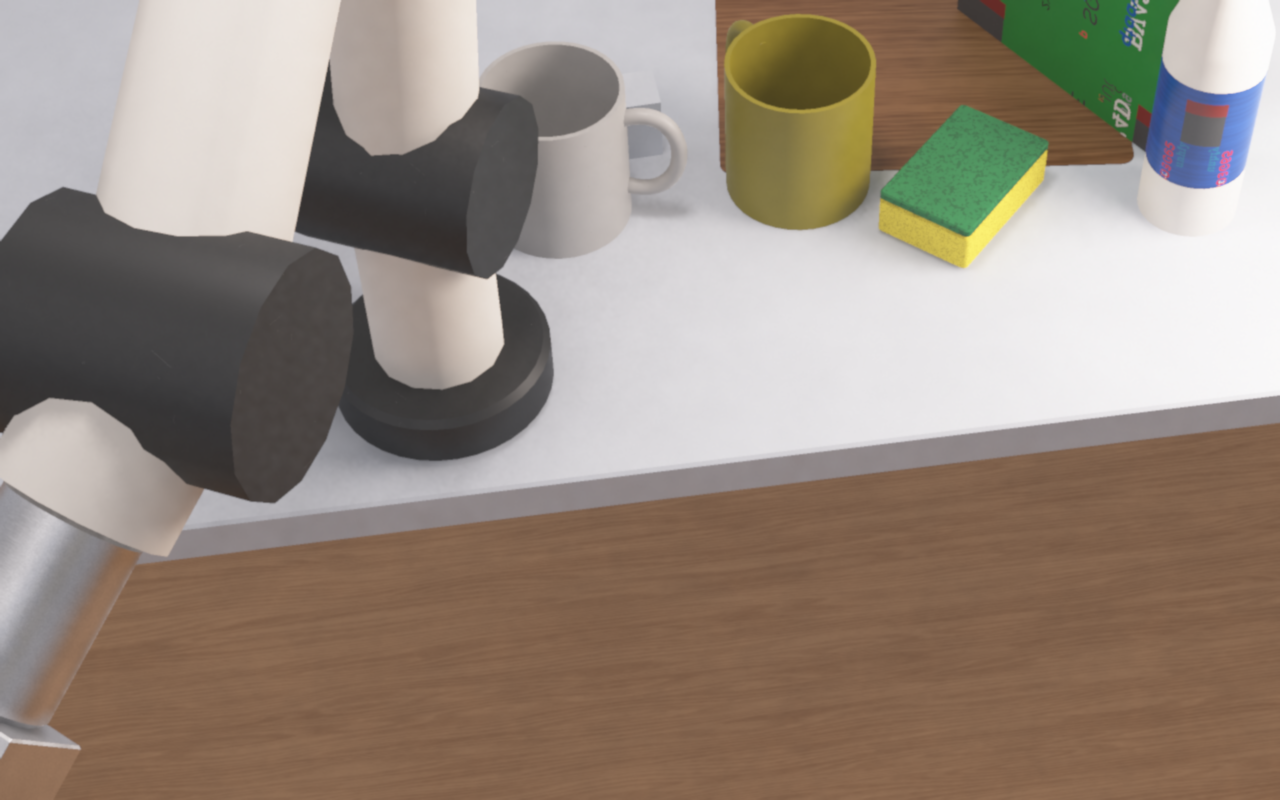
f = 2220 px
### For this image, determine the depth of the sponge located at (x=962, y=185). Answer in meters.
Maybe 1.34 m.

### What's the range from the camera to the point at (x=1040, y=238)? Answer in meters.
1.36 m, roughly.

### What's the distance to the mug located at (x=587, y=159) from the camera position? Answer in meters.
Roughly 1.31 m from the viewpoint.

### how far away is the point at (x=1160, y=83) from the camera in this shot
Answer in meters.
The camera is 1.30 m from the point at (x=1160, y=83).

